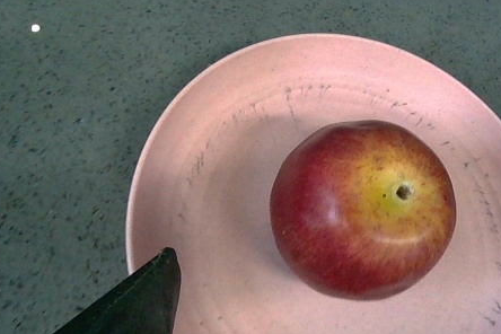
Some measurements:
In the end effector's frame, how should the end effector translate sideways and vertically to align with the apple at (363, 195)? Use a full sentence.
The sideways and vertical offset from the gripper's axis to the apple at (363, 195) is 0.4 inches to the right and 0.9 inches down.
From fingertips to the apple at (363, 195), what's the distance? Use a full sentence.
Right now, the apple at (363, 195) is 2.8 inches from the gripper tips.
